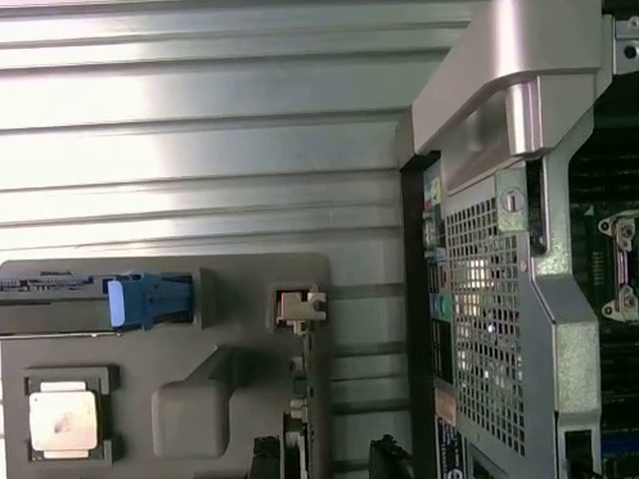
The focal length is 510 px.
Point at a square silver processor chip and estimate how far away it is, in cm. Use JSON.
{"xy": [63, 415], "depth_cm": 32.0}
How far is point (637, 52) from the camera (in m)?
0.180
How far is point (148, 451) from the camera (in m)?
0.338
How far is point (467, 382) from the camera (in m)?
0.270
